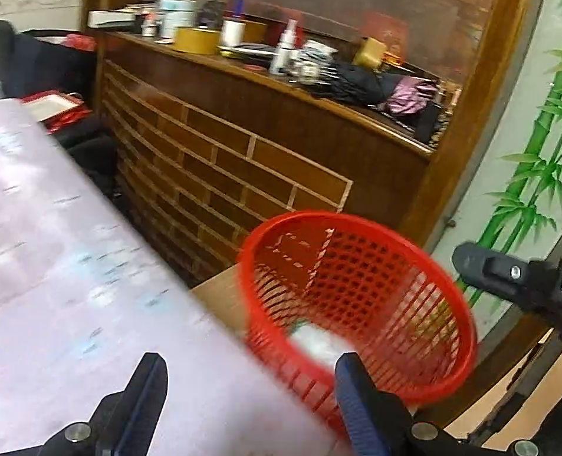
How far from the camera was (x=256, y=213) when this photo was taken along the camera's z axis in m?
0.744

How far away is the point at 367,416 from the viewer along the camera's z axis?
0.077 meters

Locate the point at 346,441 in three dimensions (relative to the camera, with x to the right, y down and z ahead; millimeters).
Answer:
(47, 141, 209)

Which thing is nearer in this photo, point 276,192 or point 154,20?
point 276,192

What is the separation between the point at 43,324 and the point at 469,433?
38.50 inches

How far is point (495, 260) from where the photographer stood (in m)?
0.166

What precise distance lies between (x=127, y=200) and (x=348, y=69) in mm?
817

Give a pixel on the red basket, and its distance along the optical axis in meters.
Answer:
(407, 251), 0.353 meters

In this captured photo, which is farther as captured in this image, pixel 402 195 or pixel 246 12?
pixel 246 12

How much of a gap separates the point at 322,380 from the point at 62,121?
1.090 meters

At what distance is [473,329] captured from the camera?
0.894 ft

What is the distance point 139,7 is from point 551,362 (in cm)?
141.4

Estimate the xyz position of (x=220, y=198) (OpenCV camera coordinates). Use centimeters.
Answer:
(-13.3, -6.5, 79.1)

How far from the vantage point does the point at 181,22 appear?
81.9 centimetres

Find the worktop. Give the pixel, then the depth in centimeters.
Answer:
[29, 322], 20.7 centimeters

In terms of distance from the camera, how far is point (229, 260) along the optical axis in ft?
2.768

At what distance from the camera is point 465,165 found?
47.8cm

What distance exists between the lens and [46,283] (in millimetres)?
238

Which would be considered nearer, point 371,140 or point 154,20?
point 371,140
